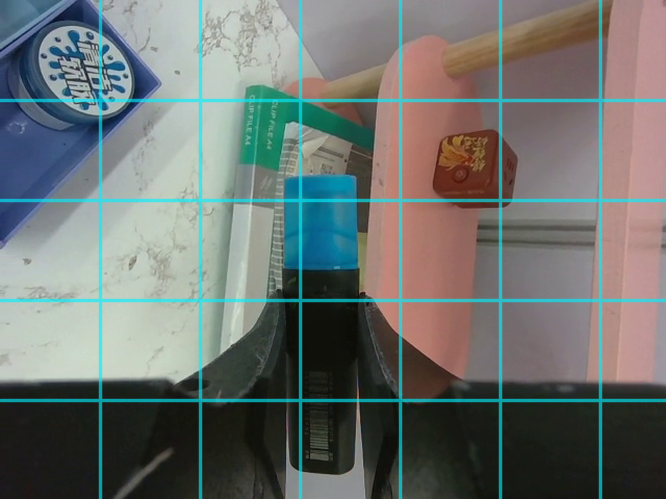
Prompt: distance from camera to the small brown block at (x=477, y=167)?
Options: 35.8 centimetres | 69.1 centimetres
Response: 35.8 centimetres

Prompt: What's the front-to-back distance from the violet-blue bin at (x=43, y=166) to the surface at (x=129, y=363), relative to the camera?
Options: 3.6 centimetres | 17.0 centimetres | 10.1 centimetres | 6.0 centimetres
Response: 6.0 centimetres

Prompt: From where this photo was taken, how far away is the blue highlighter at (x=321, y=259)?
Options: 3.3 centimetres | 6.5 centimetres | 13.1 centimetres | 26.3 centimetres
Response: 13.1 centimetres

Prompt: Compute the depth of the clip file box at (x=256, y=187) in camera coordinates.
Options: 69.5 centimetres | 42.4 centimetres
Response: 42.4 centimetres

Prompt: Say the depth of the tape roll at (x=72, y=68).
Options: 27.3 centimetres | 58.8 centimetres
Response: 27.3 centimetres

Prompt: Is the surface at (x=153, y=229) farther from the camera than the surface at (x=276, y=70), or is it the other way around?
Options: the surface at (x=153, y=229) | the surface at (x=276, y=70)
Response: the surface at (x=276, y=70)

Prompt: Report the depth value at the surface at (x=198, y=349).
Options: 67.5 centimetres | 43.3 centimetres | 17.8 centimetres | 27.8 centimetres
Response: 43.3 centimetres

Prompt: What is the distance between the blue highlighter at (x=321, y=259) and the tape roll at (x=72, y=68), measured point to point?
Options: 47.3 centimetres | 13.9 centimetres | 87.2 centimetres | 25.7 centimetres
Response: 25.7 centimetres

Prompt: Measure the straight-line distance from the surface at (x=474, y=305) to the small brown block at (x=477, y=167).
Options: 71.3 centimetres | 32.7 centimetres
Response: 32.7 centimetres

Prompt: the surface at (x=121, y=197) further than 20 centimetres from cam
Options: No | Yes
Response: Yes

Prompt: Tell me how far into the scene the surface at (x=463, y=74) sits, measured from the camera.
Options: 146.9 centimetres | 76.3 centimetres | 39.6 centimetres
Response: 39.6 centimetres

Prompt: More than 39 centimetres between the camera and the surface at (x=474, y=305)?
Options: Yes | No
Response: Yes

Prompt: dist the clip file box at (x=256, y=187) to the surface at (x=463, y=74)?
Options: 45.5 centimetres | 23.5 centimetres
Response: 23.5 centimetres

